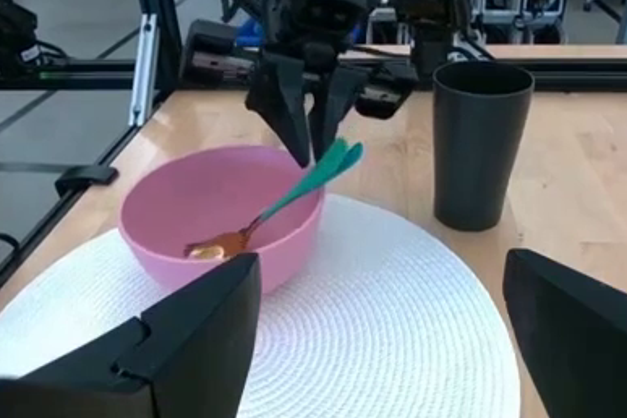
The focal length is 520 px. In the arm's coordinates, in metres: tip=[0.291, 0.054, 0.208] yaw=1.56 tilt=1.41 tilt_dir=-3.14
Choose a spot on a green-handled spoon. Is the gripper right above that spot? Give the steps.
Green-handled spoon: pixel (339, 159)
Where the gripper would land: below the image
Gap right in the image: about -0.011 m
Gap up in the image: about 0.246 m
Image right, in the arm's axes = (cos(yaw), sin(yaw)) = (cos(1.56), sin(1.56)) = (0.011, 1.000)
Image up, in the arm's axes = (-sin(yaw), cos(yaw)) = (-1.000, 0.011)
Move = gap right * image right + gap up * image up = -0.011 * (0.011, 1.000) + 0.246 * (-1.000, 0.011) = (-0.246, -0.008) m
Target = tip + move = (0.291, 0.054) + (-0.246, -0.008) = (0.045, 0.046) m
Distance to move = sqrt((-0.246)^2 + (-0.008)^2) = 0.246 m
Lined up (within 0.02 m)? 0.246 >= 0.02, so no
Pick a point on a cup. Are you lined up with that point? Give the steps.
Cup: pixel (498, 115)
Where the gripper would land: below the image
Gap right in the image: about 0.110 m
Gap up in the image: about 0.279 m
Image right, in the arm's axes = (cos(yaw), sin(yaw)) = (cos(1.56), sin(1.56)) = (0.011, 1.000)
Image up, in the arm's axes = (-sin(yaw), cos(yaw)) = (-1.000, 0.011)
Move = gap right * image right + gap up * image up = 0.110 * (0.011, 1.000) + 0.279 * (-1.000, 0.011) = (-0.278, 0.113) m
Target = tip + move = (0.291, 0.054) + (-0.278, 0.113) = (0.013, 0.167) m
Distance to move = sqrt((-0.278)^2 + 0.113^2) = 0.300 m
Lined up (within 0.02 m)? 0.300 >= 0.02, so no
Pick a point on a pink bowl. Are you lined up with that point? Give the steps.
Pink bowl: pixel (203, 195)
Where the gripper would land: below the image
Gap right in the image: about -0.127 m
Gap up in the image: about 0.288 m
Image right, in the arm's axes = (cos(yaw), sin(yaw)) = (cos(1.56), sin(1.56)) = (0.011, 1.000)
Image up, in the arm's axes = (-sin(yaw), cos(yaw)) = (-1.000, 0.011)
Move = gap right * image right + gap up * image up = -0.127 * (0.011, 1.000) + 0.288 * (-1.000, 0.011) = (-0.289, -0.124) m
Target = tip + move = (0.291, 0.054) + (-0.289, -0.124) = (0.002, -0.070) m
Distance to move = sqrt((-0.289)^2 + (-0.124)^2) = 0.314 m
Lined up (within 0.02 m)? 0.314 >= 0.02, so no
